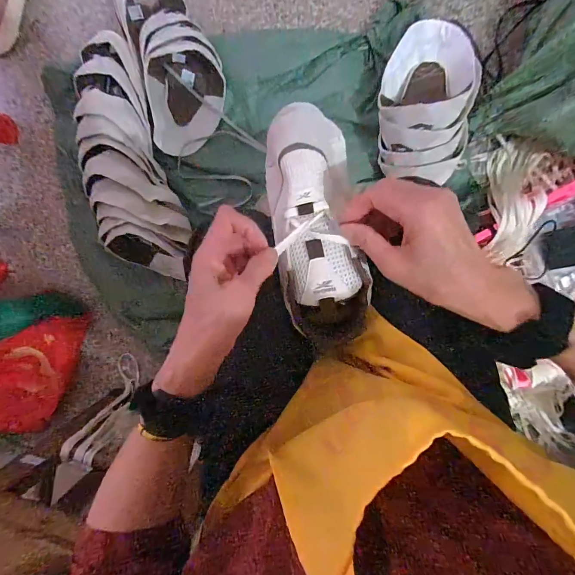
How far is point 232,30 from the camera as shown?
774 mm

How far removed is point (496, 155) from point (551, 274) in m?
0.286

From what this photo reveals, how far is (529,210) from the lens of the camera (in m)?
0.646

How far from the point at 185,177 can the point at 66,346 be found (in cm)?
57.7

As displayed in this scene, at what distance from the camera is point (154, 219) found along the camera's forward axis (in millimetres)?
711

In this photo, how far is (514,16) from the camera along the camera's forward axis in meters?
0.738

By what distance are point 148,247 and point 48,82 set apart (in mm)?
526

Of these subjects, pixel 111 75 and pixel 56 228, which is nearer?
pixel 111 75

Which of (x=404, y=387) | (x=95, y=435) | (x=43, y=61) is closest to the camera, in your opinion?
(x=404, y=387)

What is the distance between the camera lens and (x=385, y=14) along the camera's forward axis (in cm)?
75.3

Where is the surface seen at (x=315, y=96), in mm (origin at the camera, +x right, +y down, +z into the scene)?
(60, -423, 777)

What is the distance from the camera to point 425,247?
281 millimetres

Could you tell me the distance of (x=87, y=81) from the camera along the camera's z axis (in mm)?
717

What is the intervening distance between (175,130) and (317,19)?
39.3cm

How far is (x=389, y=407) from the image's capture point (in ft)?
1.062

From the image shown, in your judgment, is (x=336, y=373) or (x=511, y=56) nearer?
(x=336, y=373)

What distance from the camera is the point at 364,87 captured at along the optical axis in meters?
0.751

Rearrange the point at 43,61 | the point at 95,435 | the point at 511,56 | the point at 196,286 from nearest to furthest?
the point at 196,286, the point at 95,435, the point at 511,56, the point at 43,61

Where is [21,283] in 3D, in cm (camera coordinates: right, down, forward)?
(-74.8, -1.1, 91.6)

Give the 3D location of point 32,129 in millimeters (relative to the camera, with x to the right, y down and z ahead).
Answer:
(-668, -410, 871)

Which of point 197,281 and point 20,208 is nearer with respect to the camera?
point 197,281

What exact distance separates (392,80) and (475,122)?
0.209 m

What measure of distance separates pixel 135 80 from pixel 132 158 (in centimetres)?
17.1
